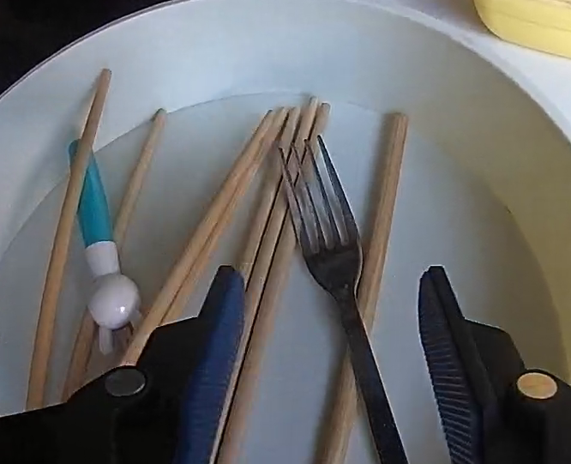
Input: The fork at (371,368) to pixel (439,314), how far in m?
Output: About 0.082 meters.
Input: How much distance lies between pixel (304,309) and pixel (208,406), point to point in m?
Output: About 0.108 meters.
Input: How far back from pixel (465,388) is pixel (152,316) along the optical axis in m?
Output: About 0.115 meters.
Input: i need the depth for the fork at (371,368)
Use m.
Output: About 0.173 meters.
